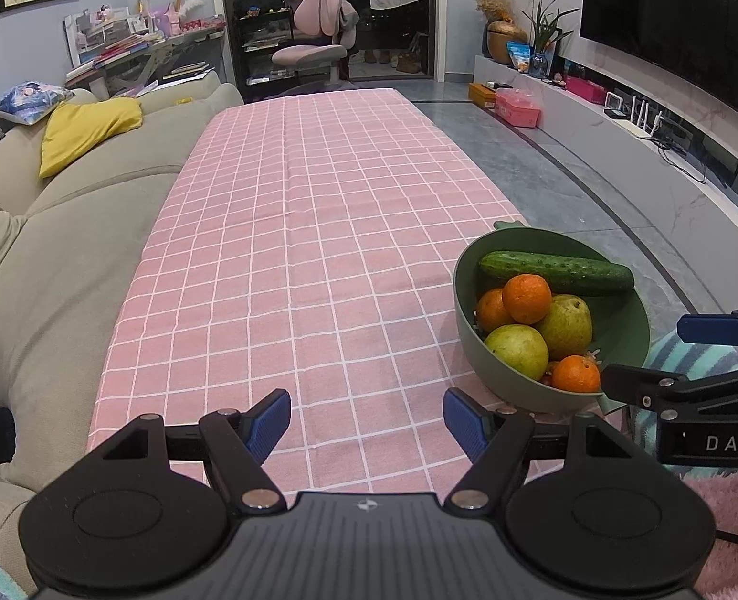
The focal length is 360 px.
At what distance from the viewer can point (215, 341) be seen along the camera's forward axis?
0.355 meters

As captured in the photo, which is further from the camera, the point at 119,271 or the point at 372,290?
the point at 119,271

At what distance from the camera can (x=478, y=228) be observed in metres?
0.474

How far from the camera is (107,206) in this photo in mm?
608

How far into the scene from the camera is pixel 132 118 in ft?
3.105

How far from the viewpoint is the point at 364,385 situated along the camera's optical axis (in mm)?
316

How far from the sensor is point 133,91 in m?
1.219

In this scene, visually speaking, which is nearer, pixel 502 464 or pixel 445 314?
pixel 502 464

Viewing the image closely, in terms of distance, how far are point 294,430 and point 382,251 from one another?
0.808 feet

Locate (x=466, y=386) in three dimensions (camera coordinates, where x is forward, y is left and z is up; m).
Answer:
(0.312, -0.090, -0.079)

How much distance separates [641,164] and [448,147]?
3.950ft

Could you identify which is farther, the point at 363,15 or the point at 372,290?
the point at 363,15

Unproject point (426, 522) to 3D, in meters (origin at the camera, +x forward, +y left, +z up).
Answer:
(0.053, -0.010, -0.039)

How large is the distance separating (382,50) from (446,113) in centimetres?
212.5

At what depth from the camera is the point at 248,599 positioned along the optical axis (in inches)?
1.35

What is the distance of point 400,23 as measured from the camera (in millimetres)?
2866

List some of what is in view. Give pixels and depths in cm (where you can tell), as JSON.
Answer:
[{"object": "sofa", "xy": [55, 259]}, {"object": "long pink table", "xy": [317, 230], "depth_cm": 47.6}]

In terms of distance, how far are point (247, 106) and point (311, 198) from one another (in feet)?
2.256
